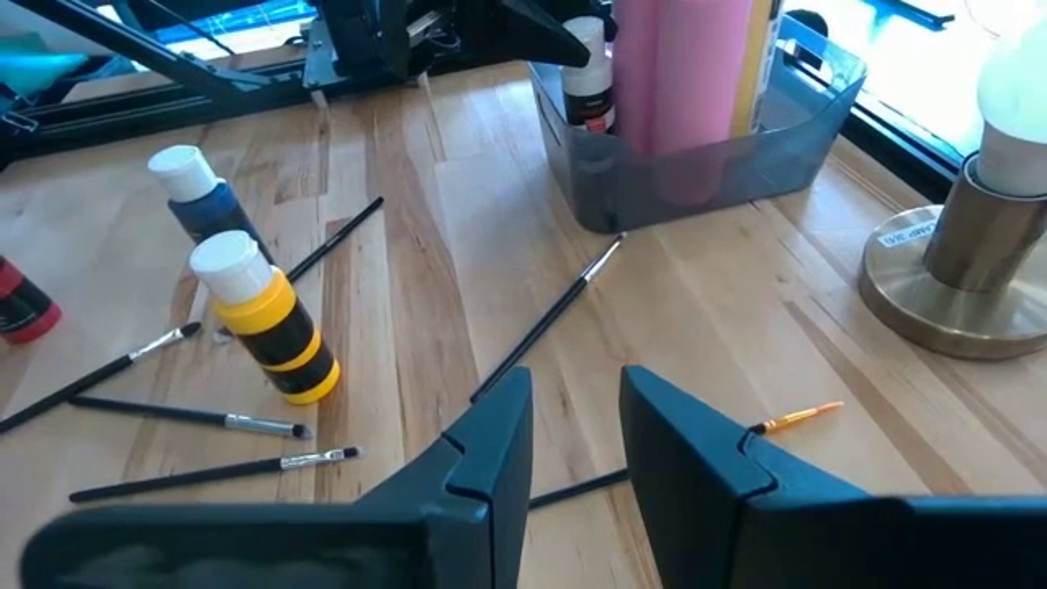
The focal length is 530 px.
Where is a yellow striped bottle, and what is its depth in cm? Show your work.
Position in the image: (259, 310)
Endpoints: (238, 339), (294, 293)
Apparent span = √((294 - 238)² + (339 - 293)²) = 72 px
Physical span ≈ 3.3 cm
Depth = focal length × physical span / apparent span = 530 × 3.3 / 72 = 24.3 cm
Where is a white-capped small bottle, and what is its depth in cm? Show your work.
Position in the image: (586, 80)
Endpoints: (561, 77), (610, 73)
Apparent span = √((610 - 561)² + (77 - 73)²) = 49 px
Physical span ≈ 3.1 cm
Depth = focal length × physical span / apparent span = 530 × 3.1 / 49 = 33.5 cm
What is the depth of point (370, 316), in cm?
32.8
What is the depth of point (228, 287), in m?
0.23
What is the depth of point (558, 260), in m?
0.35
